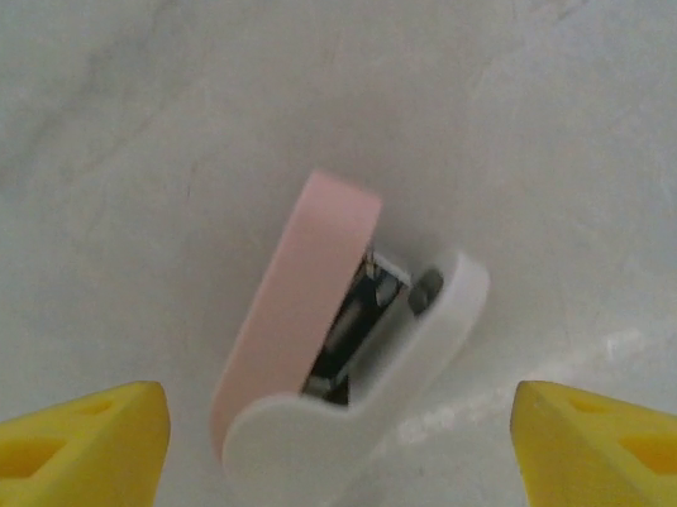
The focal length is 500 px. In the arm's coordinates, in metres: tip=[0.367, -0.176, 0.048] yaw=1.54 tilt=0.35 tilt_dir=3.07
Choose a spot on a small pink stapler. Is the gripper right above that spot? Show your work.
Small pink stapler: pixel (347, 335)
Going straight down, the gripper lands at: (339, 399)
Offset right in the picture ≈ 0.002 m
Offset up in the picture ≈ 0.011 m
Picture right, in the arm's axes = (cos(yaw), sin(yaw)) = (cos(1.54), sin(1.54)) = (0.031, 1.000)
Picture up, in the arm's axes = (-sin(yaw), cos(yaw)) = (-1.000, 0.031)
Move = offset right * picture right + offset up * picture up = 0.002 * (0.031, 1.000) + 0.011 * (-1.000, 0.031) = (-0.011, 0.002) m
Goal = tip + move = (0.367, -0.176) + (-0.011, 0.002) = (0.356, -0.174) m
Distance to move = sqrt((-0.011)^2 + 0.002^2) = 0.011 m
Lined up (within 0.02 m)? 0.011 < 0.02, so yes
